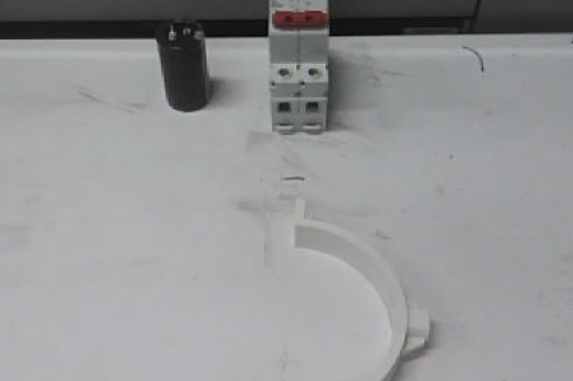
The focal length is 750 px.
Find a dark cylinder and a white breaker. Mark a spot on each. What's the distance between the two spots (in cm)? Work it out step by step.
Dark cylinder: pixel (180, 38), depth ≈ 45.7 cm
White breaker: pixel (298, 8), depth ≈ 43.8 cm
Difference in the image plane ≈ 7.2 cm
Depth difference = 45.7 - 43.8 = 1.9 cm
Distance = √(difference in the image plane² + depth difference²) = √(7.2² + 1.9²) = 7.4 cm
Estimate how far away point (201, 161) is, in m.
0.47
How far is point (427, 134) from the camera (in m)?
0.48
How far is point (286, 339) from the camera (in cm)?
39.7
